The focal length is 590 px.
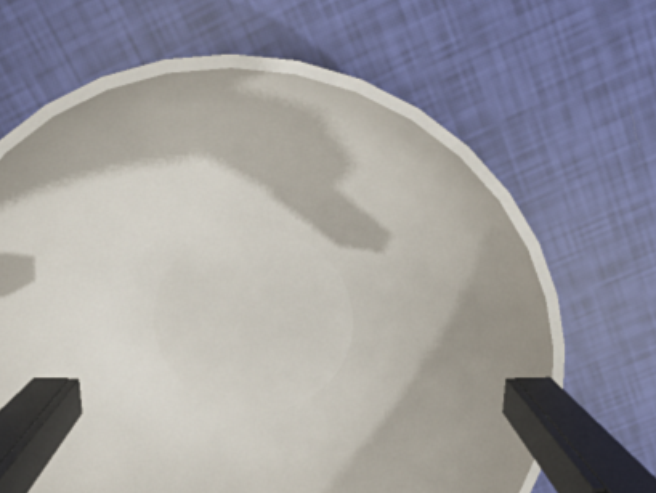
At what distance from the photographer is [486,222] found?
168mm

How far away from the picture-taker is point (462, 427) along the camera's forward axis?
20.0cm

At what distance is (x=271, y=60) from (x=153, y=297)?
0.346 ft

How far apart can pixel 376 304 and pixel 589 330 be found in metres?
0.082

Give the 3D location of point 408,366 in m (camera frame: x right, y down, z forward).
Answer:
(0.029, 0.043, 0.214)

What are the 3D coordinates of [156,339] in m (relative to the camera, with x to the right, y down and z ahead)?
(-0.063, 0.034, 0.215)

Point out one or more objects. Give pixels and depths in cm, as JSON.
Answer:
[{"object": "bowl", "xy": [242, 325], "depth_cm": 21.5}]

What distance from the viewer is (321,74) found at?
143 millimetres

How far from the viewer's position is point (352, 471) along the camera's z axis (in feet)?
0.714

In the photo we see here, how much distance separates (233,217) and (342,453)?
9.7 cm

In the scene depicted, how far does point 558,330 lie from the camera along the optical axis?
0.162 m

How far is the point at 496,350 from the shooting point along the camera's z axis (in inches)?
7.43

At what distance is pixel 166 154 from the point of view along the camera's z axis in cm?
18.3

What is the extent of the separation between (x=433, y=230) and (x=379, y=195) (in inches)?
0.80

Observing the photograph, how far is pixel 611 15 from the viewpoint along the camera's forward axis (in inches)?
7.77
